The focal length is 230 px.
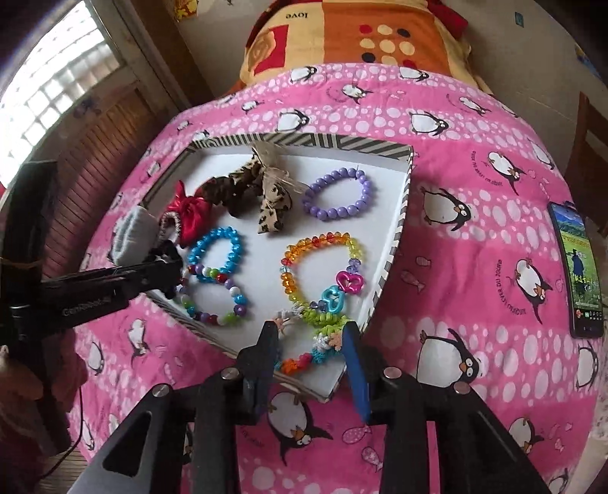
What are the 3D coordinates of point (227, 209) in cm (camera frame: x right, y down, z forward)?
(-9.0, -6.9, 25.1)

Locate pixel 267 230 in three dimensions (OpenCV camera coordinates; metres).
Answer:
(-0.036, -0.036, 0.212)

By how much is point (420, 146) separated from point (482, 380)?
249 millimetres

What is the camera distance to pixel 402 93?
0.840 feet

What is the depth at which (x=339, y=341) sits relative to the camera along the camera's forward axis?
0.481 ft

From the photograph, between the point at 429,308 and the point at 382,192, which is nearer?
the point at 429,308

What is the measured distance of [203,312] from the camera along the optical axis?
0.198 metres

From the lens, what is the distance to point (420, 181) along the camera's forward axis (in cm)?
20.9

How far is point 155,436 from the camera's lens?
0.145 feet

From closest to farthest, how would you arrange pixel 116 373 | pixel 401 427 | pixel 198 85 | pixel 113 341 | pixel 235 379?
pixel 401 427 → pixel 235 379 → pixel 116 373 → pixel 113 341 → pixel 198 85

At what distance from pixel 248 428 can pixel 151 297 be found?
0.500ft

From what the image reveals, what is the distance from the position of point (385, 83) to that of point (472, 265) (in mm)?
311

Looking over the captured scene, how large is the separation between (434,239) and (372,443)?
16.9 centimetres

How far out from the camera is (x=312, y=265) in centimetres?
19.5

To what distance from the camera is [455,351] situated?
13.8 centimetres

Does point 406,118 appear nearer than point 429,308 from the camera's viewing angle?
No

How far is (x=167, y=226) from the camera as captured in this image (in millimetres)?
259
